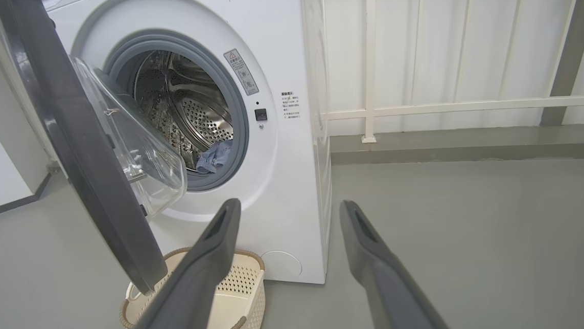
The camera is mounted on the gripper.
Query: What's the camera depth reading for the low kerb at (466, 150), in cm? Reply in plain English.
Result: Depth: 111.2 cm.
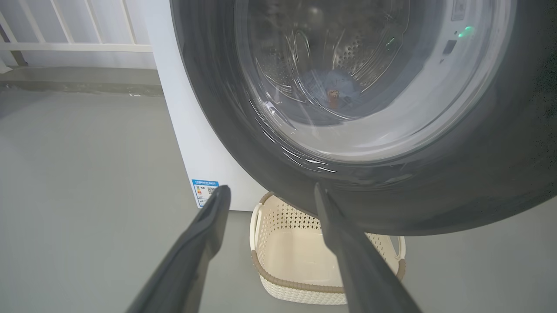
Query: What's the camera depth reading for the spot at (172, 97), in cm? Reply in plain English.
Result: Depth: 38.3 cm.
